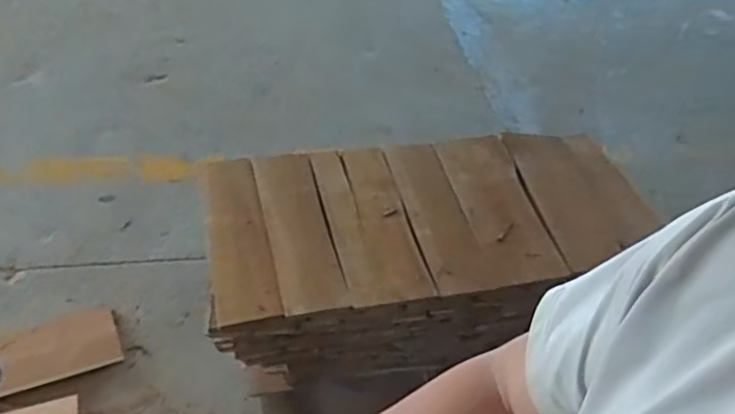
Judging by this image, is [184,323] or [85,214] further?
[85,214]

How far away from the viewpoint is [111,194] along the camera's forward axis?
2.124 metres

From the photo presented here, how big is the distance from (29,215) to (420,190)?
1260 millimetres

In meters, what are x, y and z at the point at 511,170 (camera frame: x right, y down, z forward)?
(0.374, -0.095, 1.643)

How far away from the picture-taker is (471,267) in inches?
57.86

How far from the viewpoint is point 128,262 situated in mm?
1941

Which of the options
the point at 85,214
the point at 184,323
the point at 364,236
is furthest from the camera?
the point at 85,214

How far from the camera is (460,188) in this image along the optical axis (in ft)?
5.197

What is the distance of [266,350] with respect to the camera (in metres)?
1.390

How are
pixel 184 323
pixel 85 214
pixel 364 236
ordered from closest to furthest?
pixel 364 236 < pixel 184 323 < pixel 85 214

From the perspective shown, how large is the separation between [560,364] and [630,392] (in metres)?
0.092

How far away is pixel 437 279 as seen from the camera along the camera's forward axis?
141.7 cm

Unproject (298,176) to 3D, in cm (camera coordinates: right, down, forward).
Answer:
(-17.1, -7.5, 157.1)

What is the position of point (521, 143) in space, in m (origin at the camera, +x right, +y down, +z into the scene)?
(0.434, -0.180, 1.782)

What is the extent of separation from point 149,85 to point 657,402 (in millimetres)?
2643

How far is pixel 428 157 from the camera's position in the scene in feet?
5.387

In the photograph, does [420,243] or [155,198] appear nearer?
[420,243]

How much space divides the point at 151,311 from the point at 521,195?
1.076 m

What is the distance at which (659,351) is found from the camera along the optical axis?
0.977 feet

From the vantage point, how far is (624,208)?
5.395 feet

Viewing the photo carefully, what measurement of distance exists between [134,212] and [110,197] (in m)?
0.111

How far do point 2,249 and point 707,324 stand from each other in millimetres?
2087

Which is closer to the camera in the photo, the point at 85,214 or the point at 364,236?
the point at 364,236
